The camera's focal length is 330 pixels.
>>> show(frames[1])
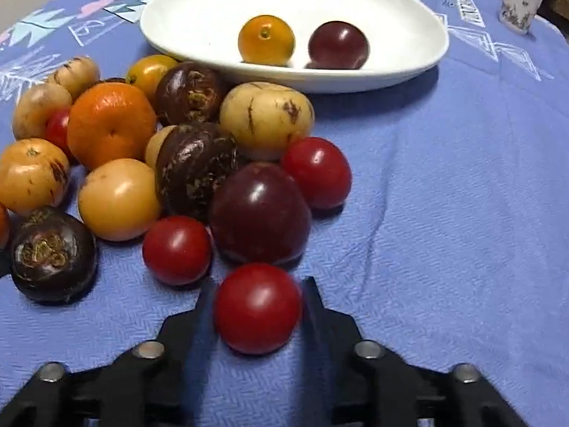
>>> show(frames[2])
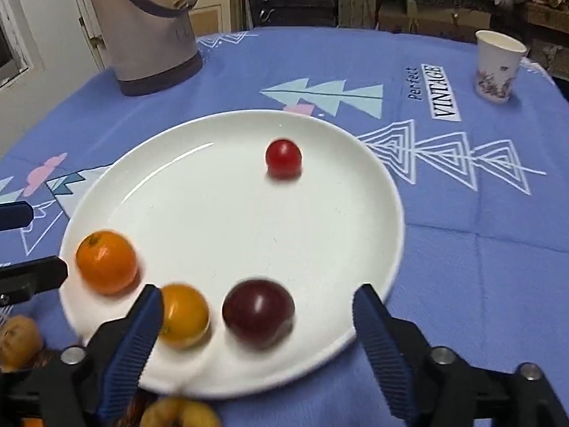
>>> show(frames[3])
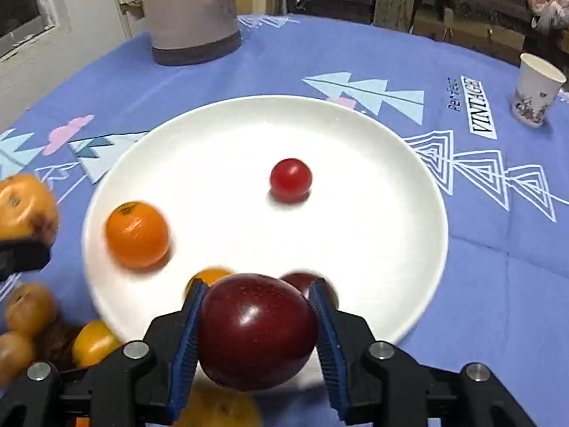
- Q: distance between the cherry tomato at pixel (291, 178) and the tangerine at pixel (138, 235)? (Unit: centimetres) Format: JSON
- {"estimate_cm": 11.4}
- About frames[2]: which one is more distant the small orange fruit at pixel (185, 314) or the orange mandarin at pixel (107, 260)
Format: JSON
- {"estimate": "orange mandarin"}
